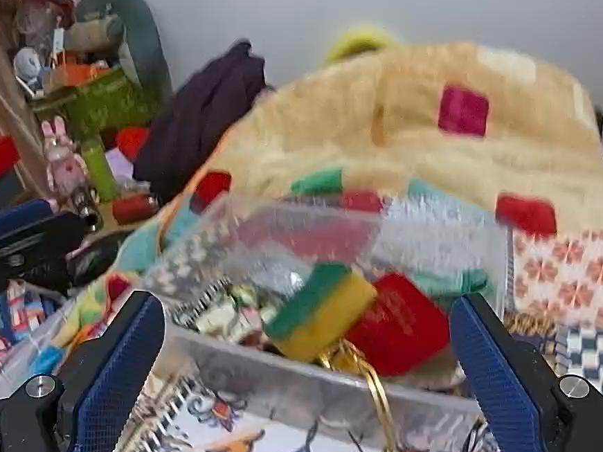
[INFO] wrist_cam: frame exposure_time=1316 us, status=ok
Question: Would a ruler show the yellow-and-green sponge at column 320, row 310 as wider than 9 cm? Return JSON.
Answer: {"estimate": false}

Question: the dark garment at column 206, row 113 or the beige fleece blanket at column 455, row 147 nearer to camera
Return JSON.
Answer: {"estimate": "beige fleece blanket"}

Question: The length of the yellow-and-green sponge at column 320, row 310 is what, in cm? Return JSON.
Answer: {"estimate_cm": 6.7}

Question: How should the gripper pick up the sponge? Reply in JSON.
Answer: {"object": "sponge", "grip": "pinch across its narrow sides", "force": "light, since it is soft", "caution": "avoid hitting the bin walls or snagging nearby items"}

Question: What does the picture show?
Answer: A gripper's two blue-padded fingers frame a clear plastic bin holding a green and yellow sponge, a red pouch and other small items, with a patterned beige blanket and clutter behind it.

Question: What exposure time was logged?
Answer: 1316 us

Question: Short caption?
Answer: Clear bin of odds and ends on a bed

